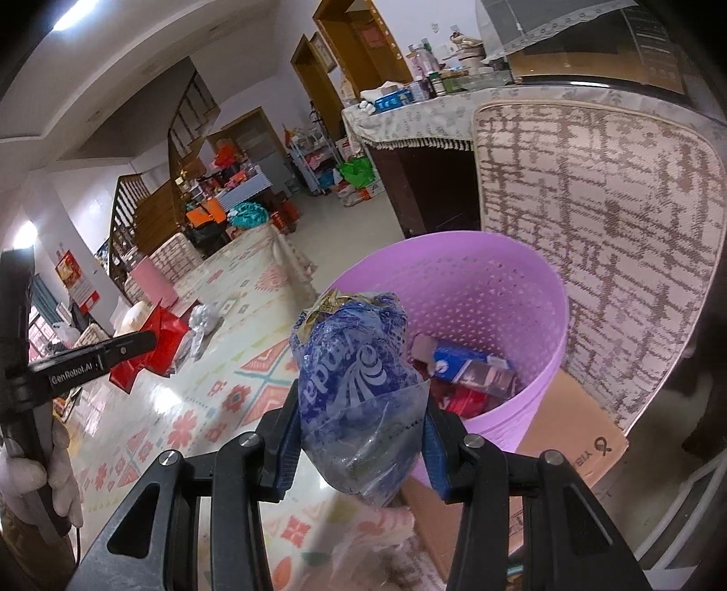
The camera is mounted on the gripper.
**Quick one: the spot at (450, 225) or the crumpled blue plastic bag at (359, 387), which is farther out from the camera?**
spot at (450, 225)

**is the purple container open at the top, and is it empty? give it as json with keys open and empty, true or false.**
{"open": true, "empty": false}

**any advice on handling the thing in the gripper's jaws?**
keep a light but steady grip, since the thin crinkly plastic could slip or tear.

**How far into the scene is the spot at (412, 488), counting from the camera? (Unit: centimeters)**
31.8

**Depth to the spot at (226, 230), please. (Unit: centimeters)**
254.8

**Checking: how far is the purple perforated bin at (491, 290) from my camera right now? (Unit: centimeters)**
27.2

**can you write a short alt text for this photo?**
a gripper holds up a crumpled plastic wrapper in a cluttered room with a long, patterned table.

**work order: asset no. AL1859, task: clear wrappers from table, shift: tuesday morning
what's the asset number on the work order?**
it's AL1859

